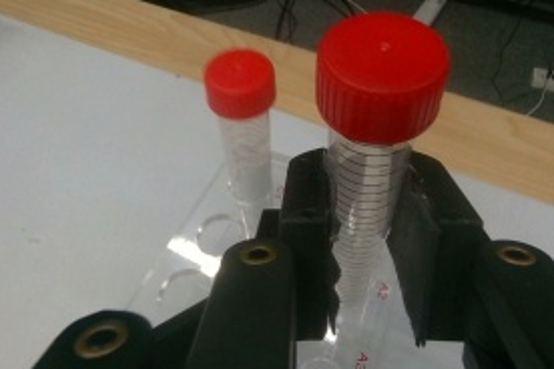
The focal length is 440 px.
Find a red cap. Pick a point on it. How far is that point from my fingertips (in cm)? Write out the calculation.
Where the fingertips would meet: pixel (352, 189), depth ≈ 11.2 cm
Red cap: pixel (382, 59), depth ≈ 5.7 cm
Forward = object depth − fingertip depth = 5.7 − 11.2 = -5.5 cm
Right of the fingertips ≈ -0.1 cm
Down from the fingertips ≈ -2.0 cm
Straight-line distance = √(forward² + right² + down²) = √((-5.5)² + (-0.1)² + (-2.0)²) = 5.9 cm
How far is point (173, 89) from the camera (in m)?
0.31
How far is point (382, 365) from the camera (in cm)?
19.5
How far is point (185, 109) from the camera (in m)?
0.30
